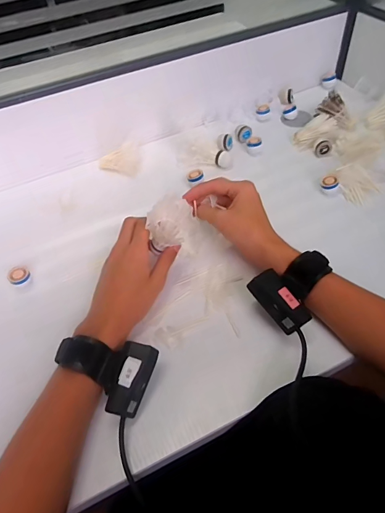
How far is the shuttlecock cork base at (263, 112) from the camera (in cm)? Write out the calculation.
Edge pixels: (263, 104), (263, 121)
Physical size ≈ 3.3 cm
Size in pixels = 121 - 104 = 17 px
Focal length ≈ 360 px
Depth = focal length * physical size / size in pixels = 360 * 3.3 / 17 = 69.9 cm
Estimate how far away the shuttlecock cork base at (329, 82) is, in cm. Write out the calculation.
Edge pixels: (328, 72), (328, 90)
Physical size ≈ 3.7 cm
Size in pixels = 90 - 72 = 18 px
Depth = focal length * physical size / size in pixels = 360 * 3.7 / 18 = 74.0 cm
